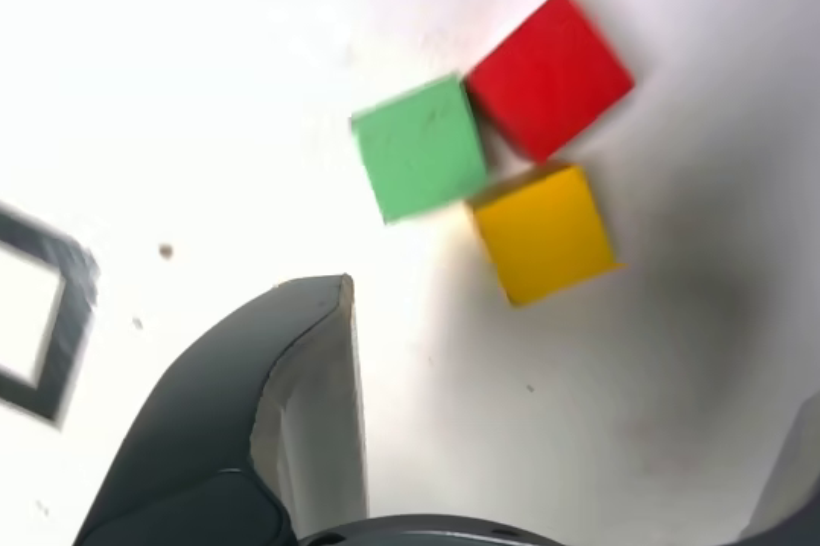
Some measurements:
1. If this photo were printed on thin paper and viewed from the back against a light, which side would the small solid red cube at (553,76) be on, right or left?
Left.
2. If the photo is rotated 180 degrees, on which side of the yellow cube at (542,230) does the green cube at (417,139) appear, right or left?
Right.
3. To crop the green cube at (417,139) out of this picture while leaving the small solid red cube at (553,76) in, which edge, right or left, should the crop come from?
Left.
